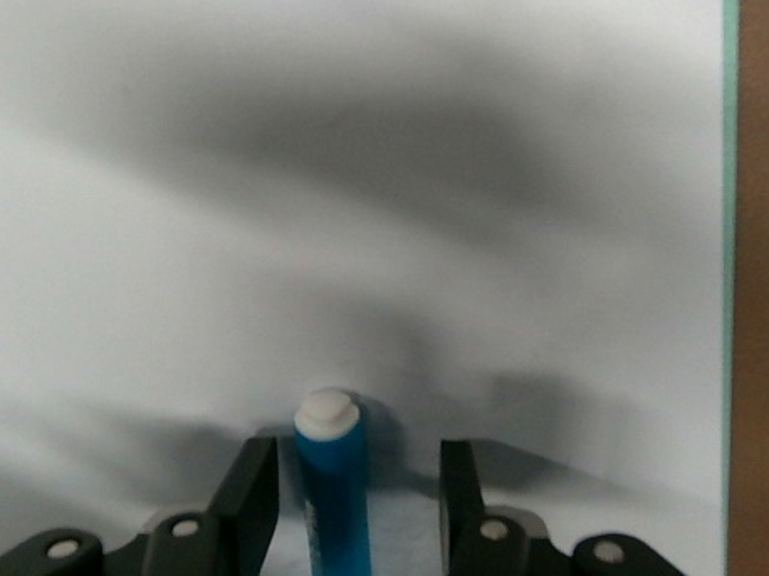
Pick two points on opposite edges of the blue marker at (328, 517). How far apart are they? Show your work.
True span ≈ 1.4 cm
Edge pixels: (308, 519), (367, 514)
Span in the image = sqrt((367 - 308)^2 + (519 - 514)^2) = 59 px
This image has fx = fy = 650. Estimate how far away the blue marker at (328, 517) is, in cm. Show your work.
Depth = focal length * true span / span in the image = 650 * 1.4 / 59 = 15.4 cm
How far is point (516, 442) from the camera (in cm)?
16.1
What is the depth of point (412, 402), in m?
0.159
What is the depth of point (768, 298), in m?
0.149
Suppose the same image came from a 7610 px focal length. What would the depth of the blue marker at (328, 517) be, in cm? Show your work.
Depth = focal length * true span / span in the image = 7610 * 1.4 / 59 = 180.6 cm
